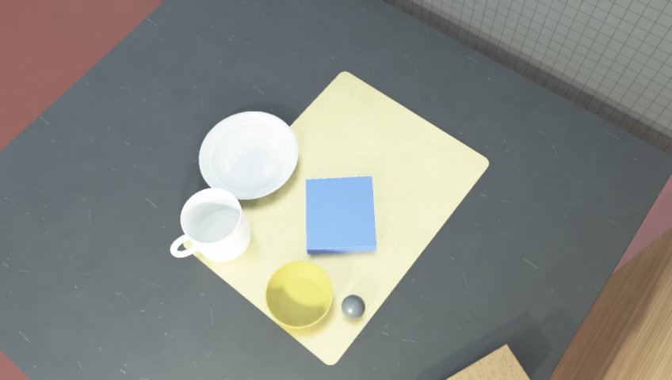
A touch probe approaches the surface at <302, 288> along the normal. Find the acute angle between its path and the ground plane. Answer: 90°
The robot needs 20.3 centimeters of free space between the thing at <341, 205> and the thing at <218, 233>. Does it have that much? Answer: no
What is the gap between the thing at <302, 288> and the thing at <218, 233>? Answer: 7.9 centimeters
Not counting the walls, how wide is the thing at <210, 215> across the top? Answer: 9.6 centimeters
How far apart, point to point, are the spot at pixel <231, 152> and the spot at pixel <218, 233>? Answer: 16.4 centimeters
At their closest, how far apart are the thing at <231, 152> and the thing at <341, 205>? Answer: 2.7 centimeters
